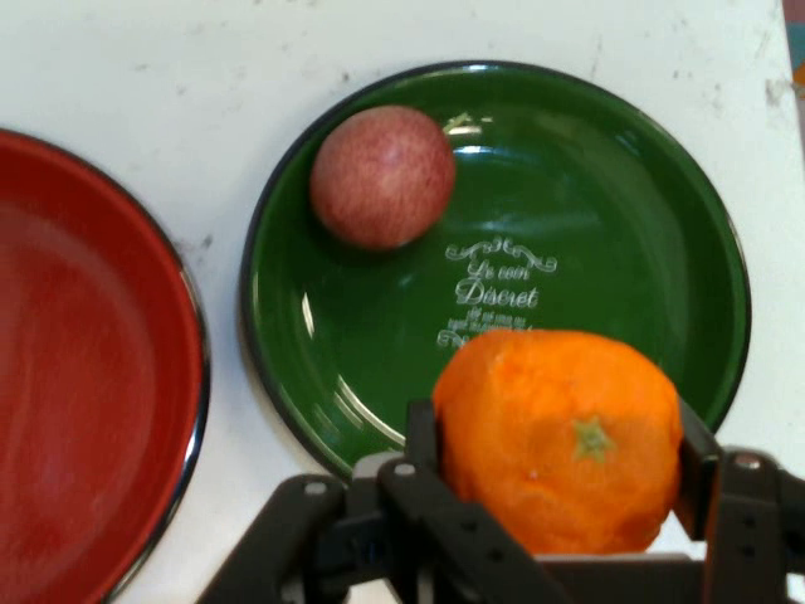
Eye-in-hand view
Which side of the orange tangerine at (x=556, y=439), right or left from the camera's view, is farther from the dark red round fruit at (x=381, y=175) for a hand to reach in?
Right

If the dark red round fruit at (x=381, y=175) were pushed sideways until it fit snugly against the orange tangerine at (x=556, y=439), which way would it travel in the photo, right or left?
Right

